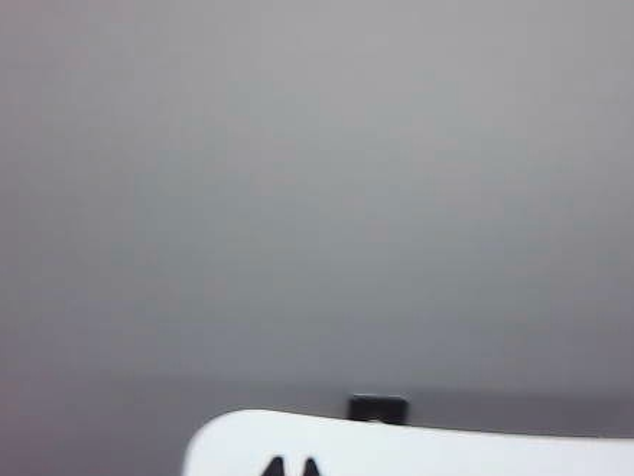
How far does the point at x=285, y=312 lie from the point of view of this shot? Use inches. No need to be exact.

35 inches.

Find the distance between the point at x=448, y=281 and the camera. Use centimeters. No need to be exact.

86 centimeters.

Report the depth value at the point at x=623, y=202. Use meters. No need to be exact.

0.80 meters.

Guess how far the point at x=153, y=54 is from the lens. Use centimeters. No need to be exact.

70 centimeters.

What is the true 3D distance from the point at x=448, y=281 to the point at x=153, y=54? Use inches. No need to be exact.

18 inches.

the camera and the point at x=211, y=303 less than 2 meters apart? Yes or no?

Yes.

